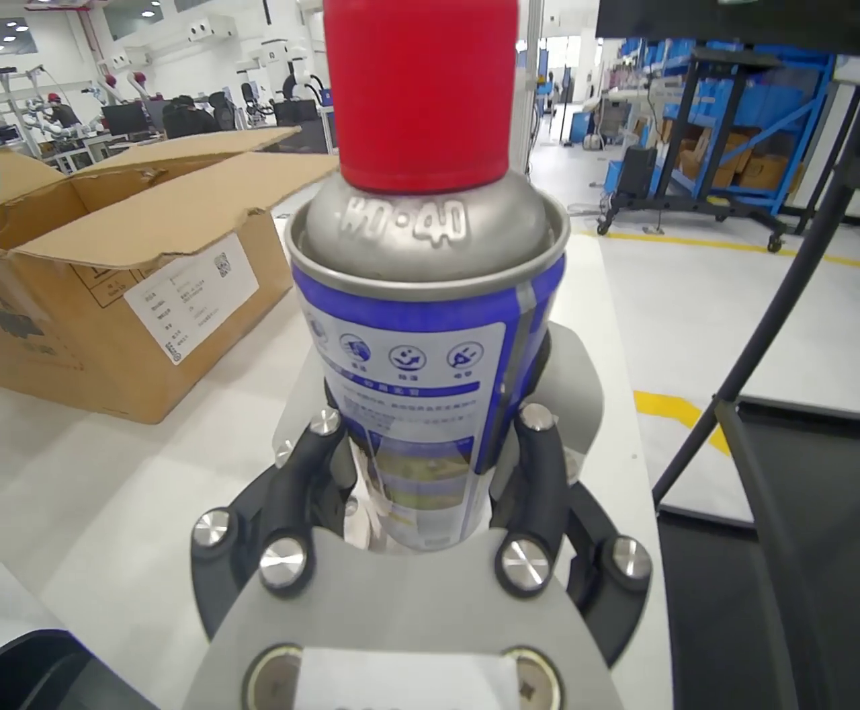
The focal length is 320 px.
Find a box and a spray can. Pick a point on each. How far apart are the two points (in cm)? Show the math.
Box: at (123, 304), depth ≈ 22.6 cm
Spray can: at (428, 257), depth ≈ 5.6 cm
Offset across the image ≈ 22.0 cm
Depth offset = 22.6 - 5.6 = 17.0 cm
Straight-line distance = √(offset across the image² + depth offset²) = √(22.0² + 17.0²) = 27.8 cm
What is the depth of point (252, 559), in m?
0.070
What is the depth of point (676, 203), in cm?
205.6
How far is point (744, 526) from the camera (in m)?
0.635
